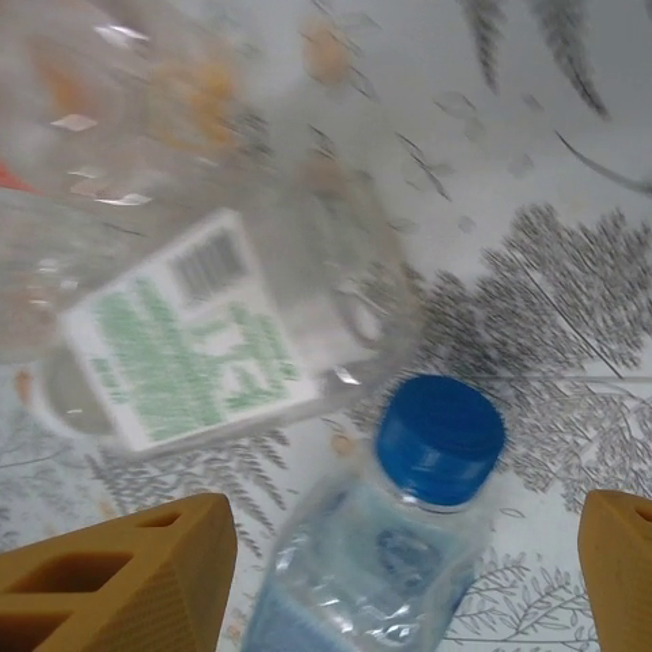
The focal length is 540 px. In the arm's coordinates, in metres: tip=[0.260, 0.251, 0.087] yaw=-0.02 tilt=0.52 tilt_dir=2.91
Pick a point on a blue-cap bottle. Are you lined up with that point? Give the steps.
Blue-cap bottle: at (424, 476)
Going straight down, the gripper lands at: (529, 367)
Gap right in the image ≈ -0.012 m
Gap up in the image ≈ -0.014 m
Image right, in the arm's axes = (cos(yaw), sin(yaw)) = (cos(-0.02), sin(-0.02)) = (1.000, -0.020)
Image up, in the arm's axes = (-sin(yaw), cos(yaw)) = (0.020, 1.000)
Move = gap right * image right + gap up * image up = -0.012 * (1.000, -0.020) + (-0.014) * (0.020, 1.000) = (-0.012, -0.014) m
Target = tip + move = (0.260, 0.251) + (-0.012, -0.014) = (0.248, 0.237) m
Distance to move = sqrt((-0.012)^2 + (-0.014)^2) = 0.018 m
Lined up (within 0.02 m)? 0.018 < 0.02, so yes
